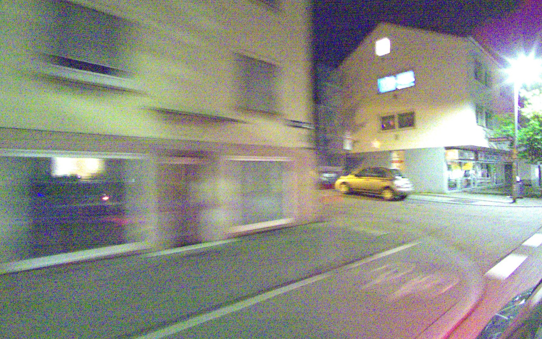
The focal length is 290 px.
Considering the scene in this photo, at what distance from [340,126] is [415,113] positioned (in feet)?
20.0

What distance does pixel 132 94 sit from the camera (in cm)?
518

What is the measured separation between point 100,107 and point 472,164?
23583 mm

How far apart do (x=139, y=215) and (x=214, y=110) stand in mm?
2533

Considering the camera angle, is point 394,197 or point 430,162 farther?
point 430,162

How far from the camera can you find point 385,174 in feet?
49.2

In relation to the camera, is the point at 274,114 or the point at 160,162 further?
the point at 274,114

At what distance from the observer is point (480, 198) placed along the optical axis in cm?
1510

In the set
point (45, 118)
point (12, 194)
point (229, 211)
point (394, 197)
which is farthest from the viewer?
point (394, 197)

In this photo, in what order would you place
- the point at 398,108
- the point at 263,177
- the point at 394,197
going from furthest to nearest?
the point at 398,108 > the point at 394,197 > the point at 263,177

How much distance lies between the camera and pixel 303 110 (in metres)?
8.04

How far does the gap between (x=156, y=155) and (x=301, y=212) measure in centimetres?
402

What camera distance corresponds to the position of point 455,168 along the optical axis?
20.3 meters

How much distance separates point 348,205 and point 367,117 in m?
13.9

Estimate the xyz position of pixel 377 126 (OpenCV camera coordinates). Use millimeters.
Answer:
(8160, -3205, 22680)

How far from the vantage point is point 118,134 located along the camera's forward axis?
4.99 meters

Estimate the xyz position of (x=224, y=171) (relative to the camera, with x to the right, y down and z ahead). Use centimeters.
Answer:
(-101, 5, 635)

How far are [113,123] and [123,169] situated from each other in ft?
2.56

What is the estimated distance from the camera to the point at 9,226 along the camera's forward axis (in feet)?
13.3

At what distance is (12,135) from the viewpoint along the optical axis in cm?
406

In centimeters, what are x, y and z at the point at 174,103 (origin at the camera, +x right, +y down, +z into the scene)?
(-186, -123, 567)

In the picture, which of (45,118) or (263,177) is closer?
(45,118)

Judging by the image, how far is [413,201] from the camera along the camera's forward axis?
13.4 meters
